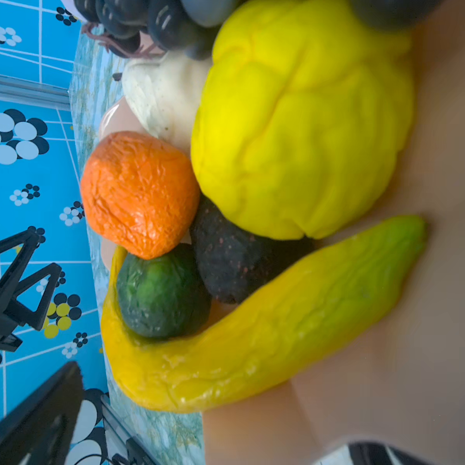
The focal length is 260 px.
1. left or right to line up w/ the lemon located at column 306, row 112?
right
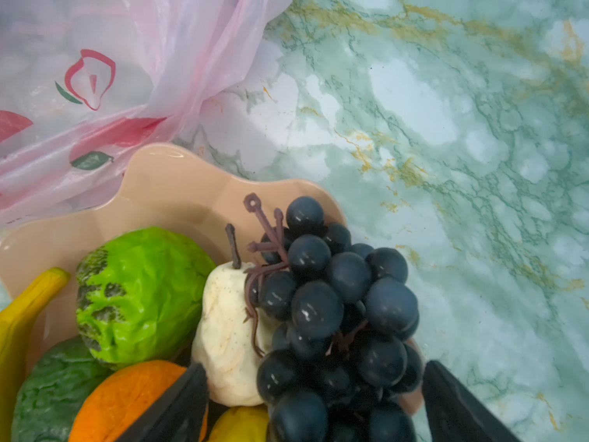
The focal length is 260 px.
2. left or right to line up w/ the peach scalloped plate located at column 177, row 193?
left
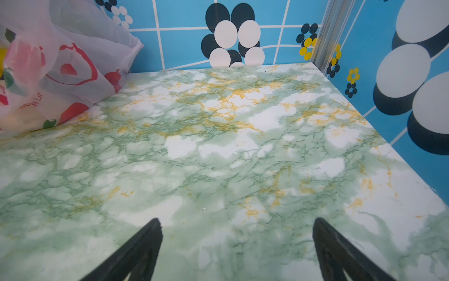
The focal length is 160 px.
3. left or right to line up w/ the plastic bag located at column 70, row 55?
left
